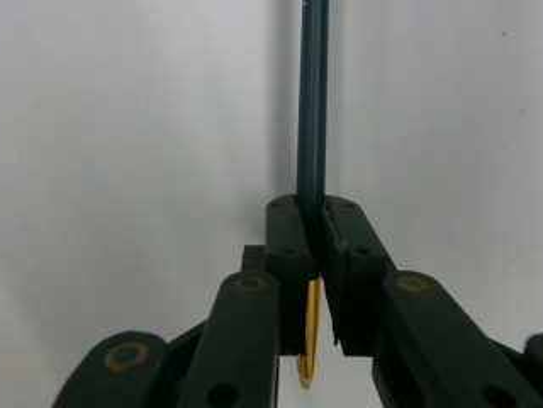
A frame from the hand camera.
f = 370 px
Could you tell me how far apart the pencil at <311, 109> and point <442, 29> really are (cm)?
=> 4.6
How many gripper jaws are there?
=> There are two gripper jaws.
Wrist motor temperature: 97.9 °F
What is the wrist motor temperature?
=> The wrist motor temperature is 97.9 °F.
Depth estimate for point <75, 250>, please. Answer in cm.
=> 11.4
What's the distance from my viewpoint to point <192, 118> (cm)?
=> 10.5
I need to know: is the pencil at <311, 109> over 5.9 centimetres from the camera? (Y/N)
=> Y
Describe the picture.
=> A black two-jawed gripper holds a thin dark teal stick with a gold-coloured end against a plain pale background.
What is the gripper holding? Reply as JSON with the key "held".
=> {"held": "thin dark teal stick with a gold-coloured end, like a pen or pencil"}
